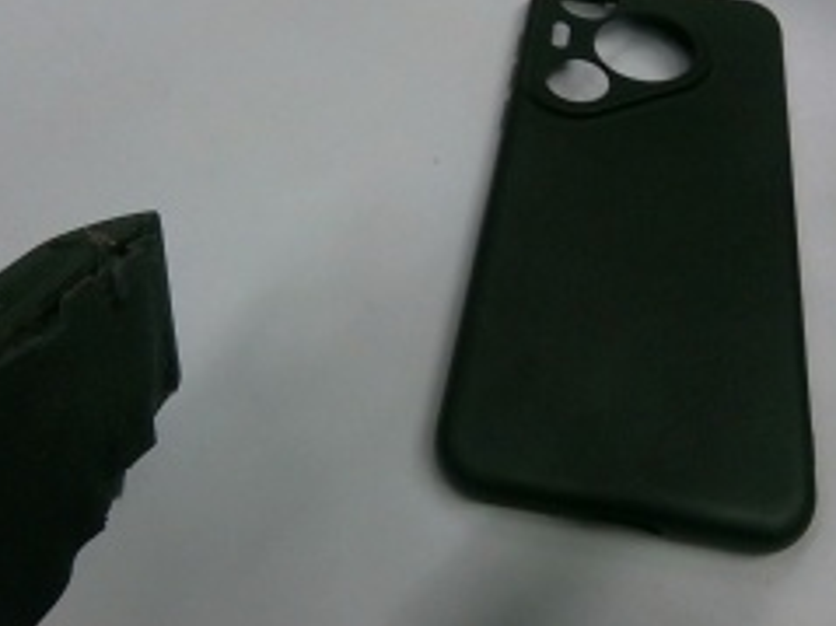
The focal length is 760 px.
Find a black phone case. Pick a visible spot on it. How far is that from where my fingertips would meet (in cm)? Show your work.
Where the fingertips would meet: at (540, 268), depth: about 11.4 cm
Black phone case: at (627, 407), depth: about 15.9 cm
Ahead = object depth - fingertip depth = 15.9 - 11.4 = 4.5 cm
Right of the fingertips: about 2.2 cm
Down from the fingertips: about 3.2 cm
Total distance = sqrt(ahead^2 + right^2 + down^2) = sqrt(4.5^2 + 2.2^2 + 3.2^2) = 5.9 cm
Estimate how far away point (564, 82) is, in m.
0.214
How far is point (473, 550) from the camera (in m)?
0.151
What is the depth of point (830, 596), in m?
0.148
